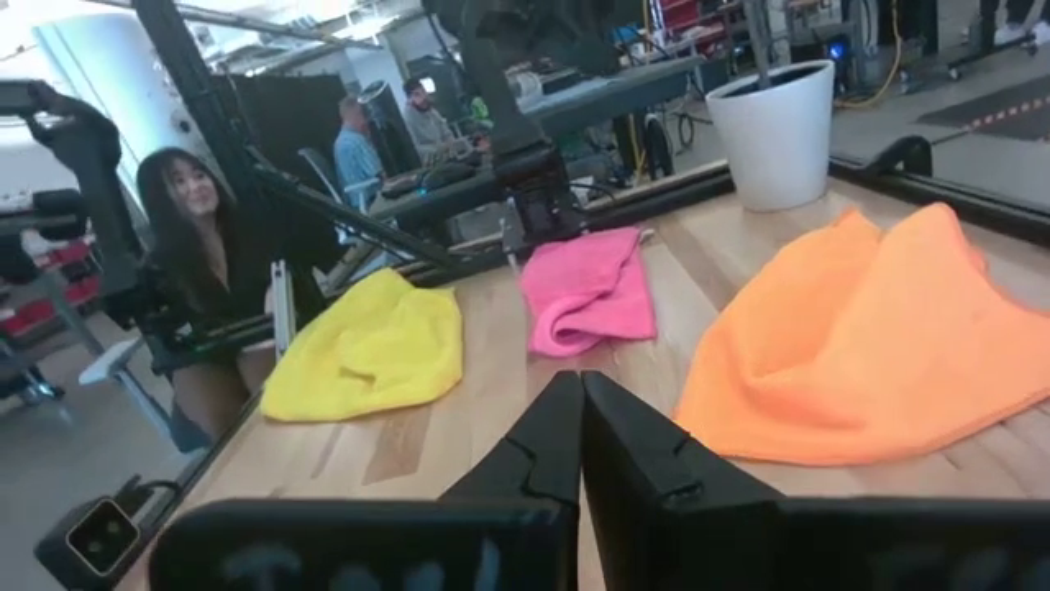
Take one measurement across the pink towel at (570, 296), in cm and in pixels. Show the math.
Real size: about 12.3 cm
Edges: (528, 303), (647, 284)
Apparent size = sqrt((647 - 528)^2 + (303 - 284)^2) = 121 px
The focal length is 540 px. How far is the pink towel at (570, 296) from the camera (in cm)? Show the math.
Distance from the camera = focal length * real size / apparent size = 540 * 12.3 / 121 = 54.9 cm
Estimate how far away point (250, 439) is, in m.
0.530
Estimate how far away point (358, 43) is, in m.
4.129
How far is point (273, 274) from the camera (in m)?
0.753
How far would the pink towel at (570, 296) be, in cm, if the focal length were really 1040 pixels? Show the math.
Distance from the camera = focal length * real size / apparent size = 1040 * 12.3 / 121 = 105.7 cm
